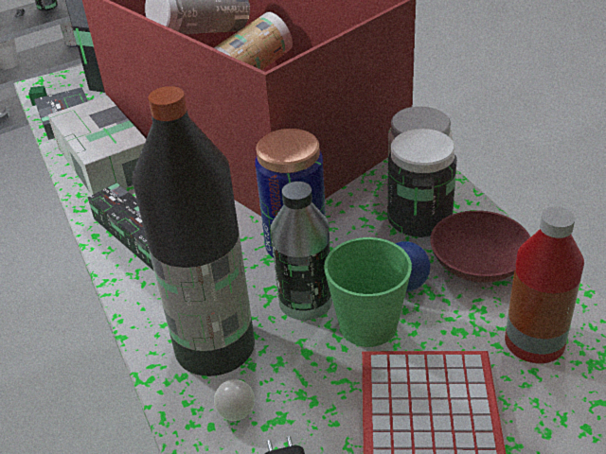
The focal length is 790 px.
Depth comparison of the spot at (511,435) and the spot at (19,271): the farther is the spot at (19,271).
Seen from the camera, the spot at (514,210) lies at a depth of 2.062 meters.
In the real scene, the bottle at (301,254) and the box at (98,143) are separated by 0.407 meters, point to point.
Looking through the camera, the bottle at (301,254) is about 0.818 meters away.
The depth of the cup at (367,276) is 0.867 meters.
